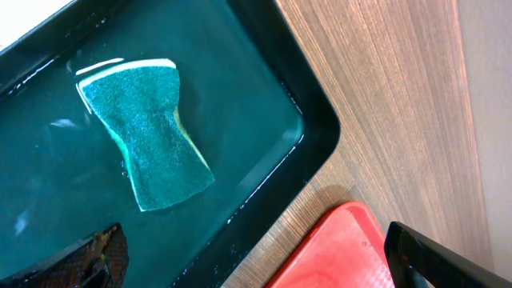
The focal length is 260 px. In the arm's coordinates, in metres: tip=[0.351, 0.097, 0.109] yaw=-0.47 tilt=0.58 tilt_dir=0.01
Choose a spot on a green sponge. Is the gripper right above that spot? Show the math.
Green sponge: pixel (130, 92)
Going straight down, the gripper lands at: (186, 171)
Gap right in the picture: about -0.030 m
Gap up in the picture: about 0.051 m
Picture right, in the arm's axes = (cos(yaw), sin(yaw)) = (cos(-0.47), sin(-0.47)) = (0.892, -0.453)
Picture up, in the arm's axes = (-sin(yaw), cos(yaw)) = (0.453, 0.892)
Move = gap right * picture right + gap up * picture up = -0.030 * (0.892, -0.453) + 0.051 * (0.453, 0.892) = (-0.004, 0.059) m
Goal = tip + move = (0.351, 0.097) + (-0.004, 0.059) = (0.347, 0.156) m
Distance to move = sqrt((-0.004)^2 + 0.059^2) = 0.059 m
Lined up (within 0.02 m)? 0.059 >= 0.02, so no
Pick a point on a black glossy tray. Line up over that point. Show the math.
Black glossy tray: pixel (59, 37)
Going straight down, the gripper lands at: (186, 171)
Gap right in the picture: about -0.062 m
Gap up in the picture: about 0.080 m
Picture right, in the arm's axes = (cos(yaw), sin(yaw)) = (cos(-0.47), sin(-0.47)) = (0.892, -0.453)
Picture up, in the arm's axes = (-sin(yaw), cos(yaw)) = (0.453, 0.892)
Move = gap right * picture right + gap up * picture up = -0.062 * (0.892, -0.453) + 0.080 * (0.453, 0.892) = (-0.019, 0.099) m
Goal = tip + move = (0.351, 0.097) + (-0.019, 0.099) = (0.332, 0.196) m
Distance to move = sqrt((-0.019)^2 + 0.099^2) = 0.101 m
Lined up before moving (within 0.02 m)? 0.101 >= 0.02, so no
